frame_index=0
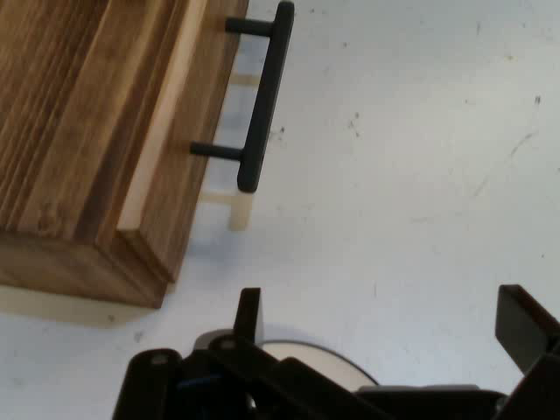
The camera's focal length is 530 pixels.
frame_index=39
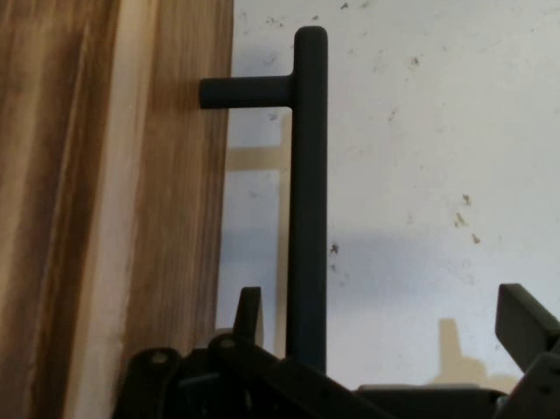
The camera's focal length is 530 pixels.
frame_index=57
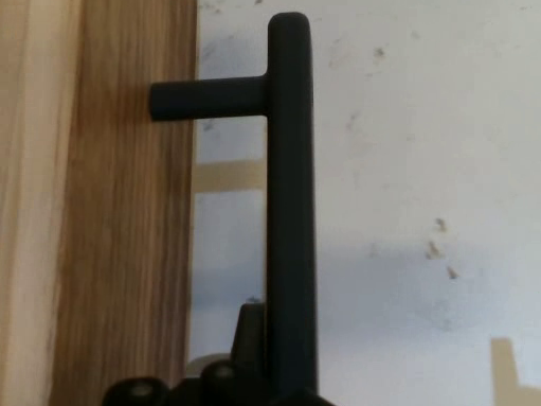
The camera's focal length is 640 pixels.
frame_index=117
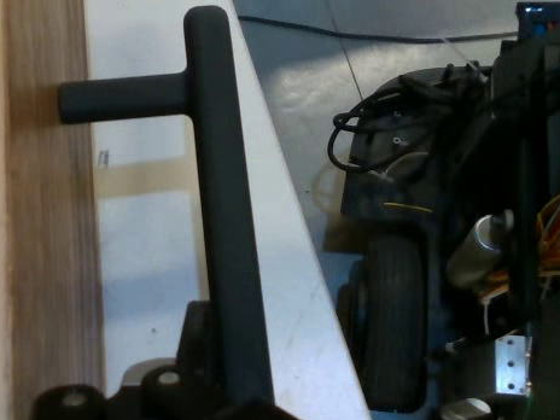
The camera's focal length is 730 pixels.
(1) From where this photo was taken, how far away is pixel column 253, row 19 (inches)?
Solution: 37.1 inches
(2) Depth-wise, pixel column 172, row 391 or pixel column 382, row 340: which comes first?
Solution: pixel column 172, row 391
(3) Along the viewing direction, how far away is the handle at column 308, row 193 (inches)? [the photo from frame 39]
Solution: 8.1 inches
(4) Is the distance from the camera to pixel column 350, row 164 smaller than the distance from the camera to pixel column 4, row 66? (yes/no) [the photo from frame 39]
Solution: no
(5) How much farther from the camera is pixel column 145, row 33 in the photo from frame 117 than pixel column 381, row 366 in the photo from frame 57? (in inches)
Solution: 2.4 inches
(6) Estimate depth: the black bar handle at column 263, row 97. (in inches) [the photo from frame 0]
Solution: 16.4 inches
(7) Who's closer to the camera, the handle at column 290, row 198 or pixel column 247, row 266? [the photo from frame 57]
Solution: the handle at column 290, row 198
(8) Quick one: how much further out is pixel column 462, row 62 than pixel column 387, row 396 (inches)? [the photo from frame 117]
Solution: 10.2 inches
